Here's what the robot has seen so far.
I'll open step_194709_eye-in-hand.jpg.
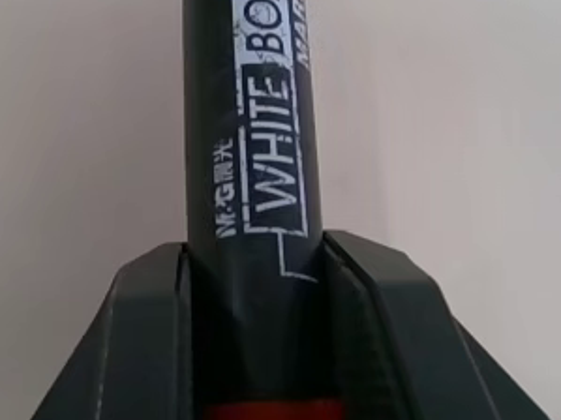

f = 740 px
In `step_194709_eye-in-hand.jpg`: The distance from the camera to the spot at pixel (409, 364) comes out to 3 inches.
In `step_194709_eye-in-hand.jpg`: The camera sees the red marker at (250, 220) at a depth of 3 inches.
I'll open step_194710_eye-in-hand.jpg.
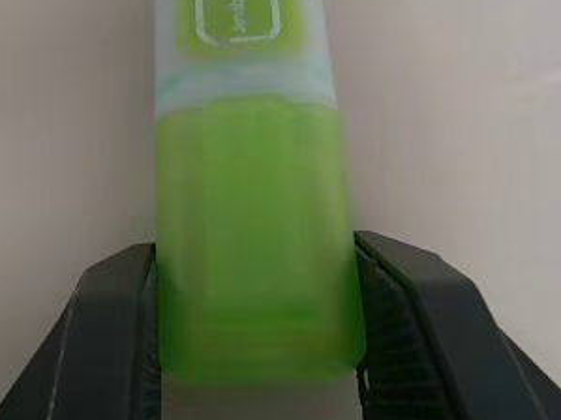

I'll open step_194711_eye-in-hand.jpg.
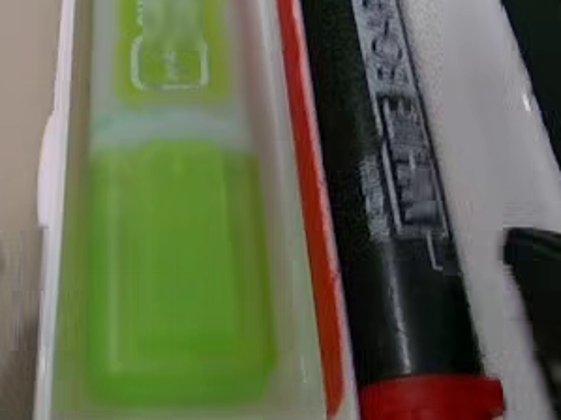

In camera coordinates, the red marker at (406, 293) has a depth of 4 inches.
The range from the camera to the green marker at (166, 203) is 4 inches.
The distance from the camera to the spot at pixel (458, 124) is 6 inches.
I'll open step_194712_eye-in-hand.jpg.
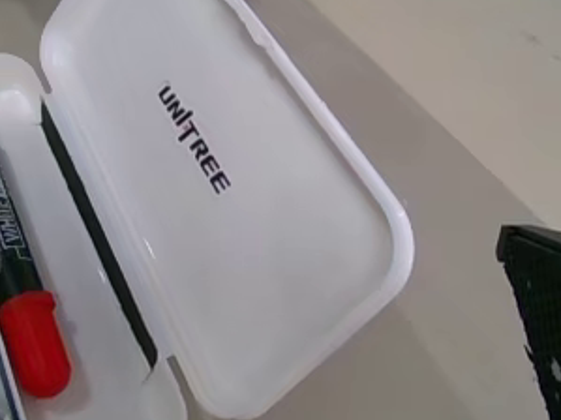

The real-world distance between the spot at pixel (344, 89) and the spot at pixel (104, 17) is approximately 6 inches.
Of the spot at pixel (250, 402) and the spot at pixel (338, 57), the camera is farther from the spot at pixel (338, 57).
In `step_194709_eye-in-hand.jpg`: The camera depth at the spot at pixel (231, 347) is 3 inches.
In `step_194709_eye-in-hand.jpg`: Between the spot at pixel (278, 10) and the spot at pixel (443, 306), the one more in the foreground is the spot at pixel (443, 306).
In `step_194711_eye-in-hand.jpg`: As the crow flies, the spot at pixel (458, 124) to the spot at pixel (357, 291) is 2 inches.
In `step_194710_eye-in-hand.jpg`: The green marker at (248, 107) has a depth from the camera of 4 inches.
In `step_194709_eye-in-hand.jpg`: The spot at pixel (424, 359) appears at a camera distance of 3 inches.
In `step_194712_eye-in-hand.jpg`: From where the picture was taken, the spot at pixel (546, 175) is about 16 inches away.
